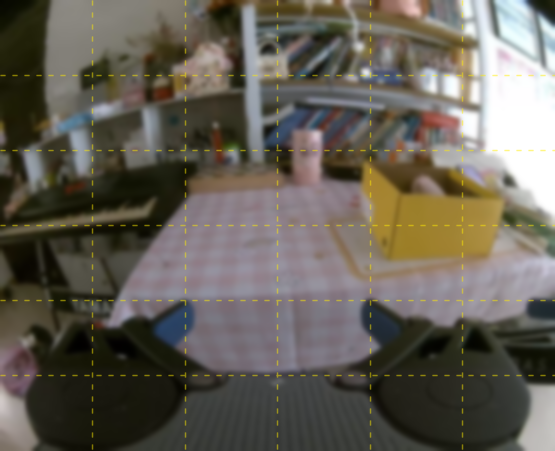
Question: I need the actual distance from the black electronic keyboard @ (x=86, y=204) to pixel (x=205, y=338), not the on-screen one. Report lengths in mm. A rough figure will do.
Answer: Around 649 millimeters.

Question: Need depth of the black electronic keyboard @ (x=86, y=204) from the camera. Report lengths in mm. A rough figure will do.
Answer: Around 678 millimeters.

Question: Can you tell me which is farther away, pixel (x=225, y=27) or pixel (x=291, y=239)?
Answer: Pixel (x=225, y=27).

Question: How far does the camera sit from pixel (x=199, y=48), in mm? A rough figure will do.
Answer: Around 628 millimeters.

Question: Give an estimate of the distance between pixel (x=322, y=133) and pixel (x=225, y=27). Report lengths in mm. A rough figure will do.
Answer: Around 572 millimeters.

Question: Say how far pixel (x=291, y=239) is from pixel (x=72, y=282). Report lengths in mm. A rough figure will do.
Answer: Around 1376 millimeters.

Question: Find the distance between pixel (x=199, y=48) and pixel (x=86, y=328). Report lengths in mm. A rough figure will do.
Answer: Around 864 millimeters.

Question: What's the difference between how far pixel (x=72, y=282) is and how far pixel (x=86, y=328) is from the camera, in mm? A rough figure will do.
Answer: Around 1044 millimeters.

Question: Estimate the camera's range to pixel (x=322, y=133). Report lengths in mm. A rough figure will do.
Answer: Around 876 millimeters.

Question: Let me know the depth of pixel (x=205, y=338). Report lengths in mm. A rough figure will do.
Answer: Around 391 millimeters.

